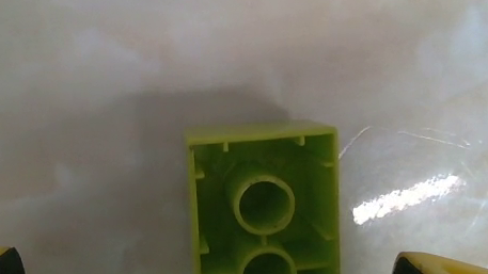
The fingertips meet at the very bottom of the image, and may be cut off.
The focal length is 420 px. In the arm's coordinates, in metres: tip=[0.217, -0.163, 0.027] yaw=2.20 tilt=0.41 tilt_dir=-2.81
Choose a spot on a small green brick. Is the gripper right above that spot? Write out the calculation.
Small green brick: pixel (263, 180)
Going straight down, the gripper lands at: (205, 270)
Offset right in the picture ~ 0.011 m
Offset up in the picture ~ 0.022 m
Picture right, in the arm's axes = (cos(yaw), sin(yaw)) = (cos(2.20), sin(2.20)) = (-0.589, 0.808)
Picture up, in the arm's axes = (-sin(yaw), cos(yaw)) = (-0.808, -0.589)
Move = offset right * picture right + offset up * picture up = 0.011 * (-0.589, 0.808) + 0.022 * (-0.808, -0.589) = (-0.024, -0.004) m
Target = tip + move = (0.217, -0.163) + (-0.024, -0.004) = (0.193, -0.167) m
Length of the move = sqrt((-0.024)**2 + (-0.004)**2) = 0.024 m
Lined up (within 0.02 m)? 0.024 >= 0.02, so no
